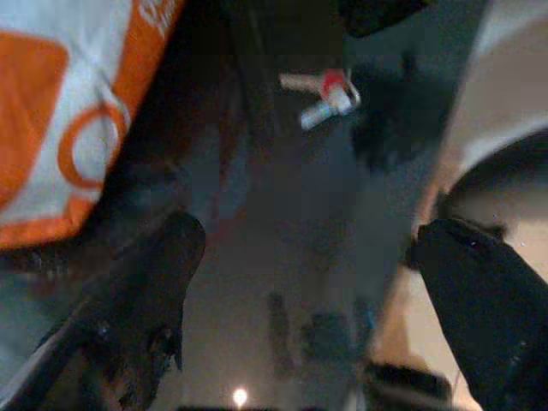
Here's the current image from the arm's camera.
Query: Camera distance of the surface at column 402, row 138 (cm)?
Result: 24.8cm
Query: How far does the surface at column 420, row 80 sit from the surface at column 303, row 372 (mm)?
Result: 220mm
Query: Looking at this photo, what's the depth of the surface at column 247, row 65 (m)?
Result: 0.277m
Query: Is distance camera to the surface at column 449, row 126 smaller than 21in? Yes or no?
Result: yes
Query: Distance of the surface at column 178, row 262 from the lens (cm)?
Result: 8.4cm
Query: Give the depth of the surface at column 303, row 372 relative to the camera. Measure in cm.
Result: 21.9cm
